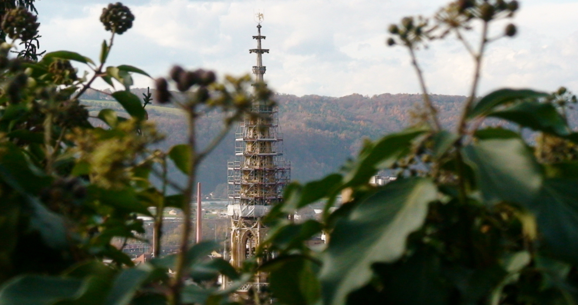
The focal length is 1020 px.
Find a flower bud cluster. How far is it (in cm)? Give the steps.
Pixel: (185, 83)
Edge pixels: (155, 88), (216, 78)
Apparent span = √((216 - 155)² + (88 - 78)²) = 62 px
Physical span ≈ 3.2 cm
Depth = focal length · physical span / apparent span = 1020 · 3.2 / 62 = 52.6 cm
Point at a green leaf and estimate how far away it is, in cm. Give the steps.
Pixel: (381, 155)
Edge pixels: (345, 182), (421, 128)
Apparent span = √((421 - 345)² + (182 - 128)²) = 93 px
Physical span ≈ 4.9 cm
Depth = focal length · physical span / apparent span = 1020 · 4.9 / 93 = 53.7 cm
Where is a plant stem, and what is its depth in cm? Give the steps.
Pixel: (464, 115)
Edge pixels: (460, 202), (485, 21)
Apparent span = √((485 - 460)² + (202 - 21)²) = 183 px
Physical span ≈ 9.6 cm
Depth = focal length · physical span / apparent span = 1020 · 9.6 / 183 = 53.5 cm
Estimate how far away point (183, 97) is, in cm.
53.4
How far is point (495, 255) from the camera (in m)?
0.541
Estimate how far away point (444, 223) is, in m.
0.541
